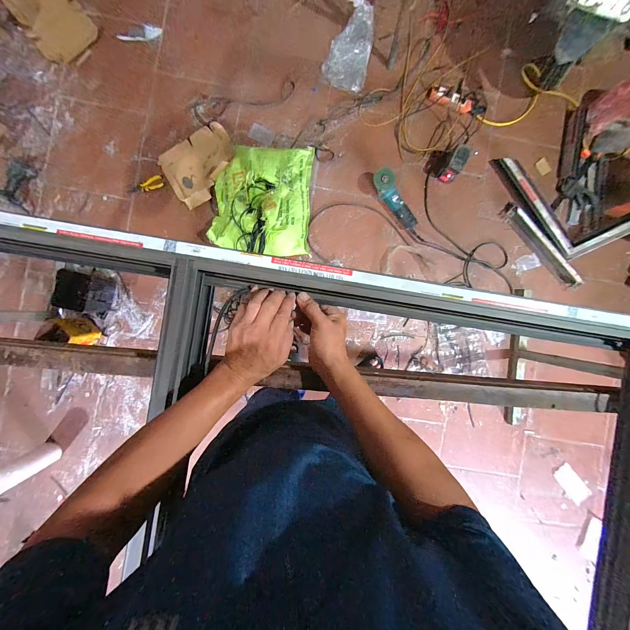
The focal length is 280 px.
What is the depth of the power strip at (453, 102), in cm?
130.2
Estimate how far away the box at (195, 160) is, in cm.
127.5
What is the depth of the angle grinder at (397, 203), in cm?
126.9
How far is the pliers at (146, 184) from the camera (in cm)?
127.4
